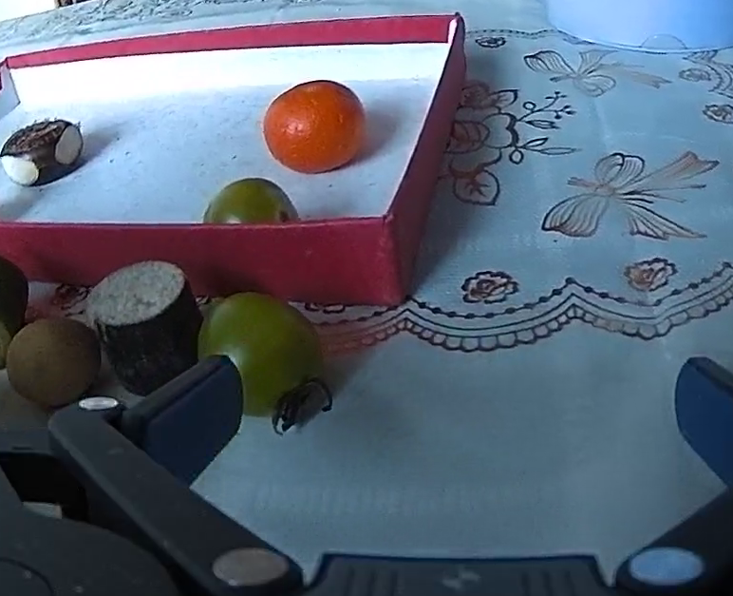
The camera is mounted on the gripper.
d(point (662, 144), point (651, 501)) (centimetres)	18
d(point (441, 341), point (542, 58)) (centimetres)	22
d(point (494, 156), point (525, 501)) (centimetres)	17
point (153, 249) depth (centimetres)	23
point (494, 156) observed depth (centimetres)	29
